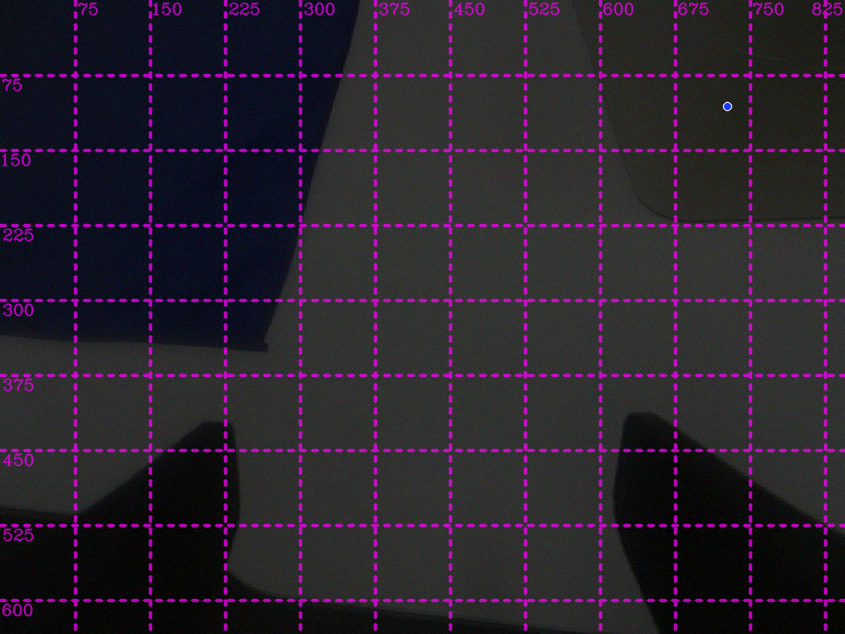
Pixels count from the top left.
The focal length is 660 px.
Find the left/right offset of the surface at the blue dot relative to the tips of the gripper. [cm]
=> 16.2 cm to the right, approximately.
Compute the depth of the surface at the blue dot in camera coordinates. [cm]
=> Roughly 34.3 cm from the viewpoint.
